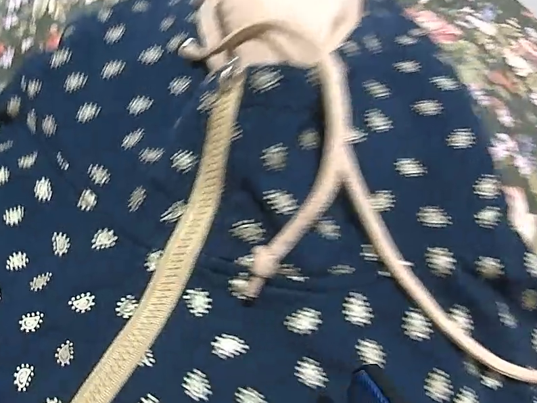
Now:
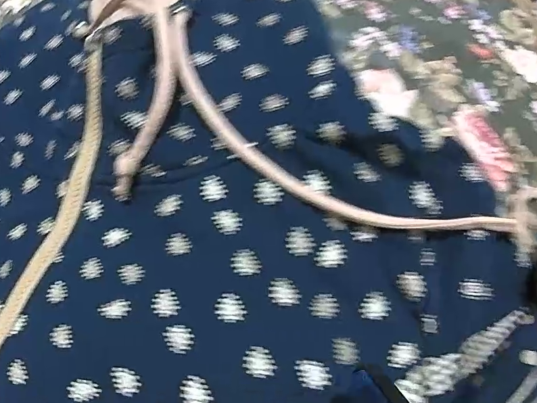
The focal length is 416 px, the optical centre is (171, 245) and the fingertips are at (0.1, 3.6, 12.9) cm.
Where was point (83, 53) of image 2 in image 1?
[203, 84]
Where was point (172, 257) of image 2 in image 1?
[303, 388]
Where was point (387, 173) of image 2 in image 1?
[521, 317]
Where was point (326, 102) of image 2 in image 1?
[490, 233]
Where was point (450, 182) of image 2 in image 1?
out of view
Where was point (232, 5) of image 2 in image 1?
[382, 73]
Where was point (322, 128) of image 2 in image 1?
[482, 261]
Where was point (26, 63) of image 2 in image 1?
[111, 73]
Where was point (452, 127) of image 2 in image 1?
out of view
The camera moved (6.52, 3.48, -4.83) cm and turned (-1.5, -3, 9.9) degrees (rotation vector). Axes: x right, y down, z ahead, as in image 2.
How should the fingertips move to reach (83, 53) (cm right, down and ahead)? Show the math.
Match in image 1: (203, 84)
Lens distortion: too large to triangulate
Depth by eye ≈ 26.4 cm
Right of the camera ≈ -6.1 cm
Down from the camera ≈ -13.4 cm
From the fingertips = (right, down, depth) − fingertips = (-6.1, -13.4, 26.4) − (0.1, 3.6, 12.9) = (-6.2, -17.0, 13.5) cm
Would closing now pinch that exact spot? no
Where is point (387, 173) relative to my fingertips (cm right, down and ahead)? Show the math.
Match in image 1: (521, 317)
Lens distortion: too large to triangulate
Depth by eye ≈ 17.5 cm
Right of the camera ≈ 10.2 cm
Down from the camera ≈ -3.4 cm
From the fingertips = (right, down, depth) − fingertips = (10.2, -3.4, 17.5) − (0.1, 3.6, 12.9) = (10.1, -7.0, 4.6) cm
Would closing now pinch that exact spot? no
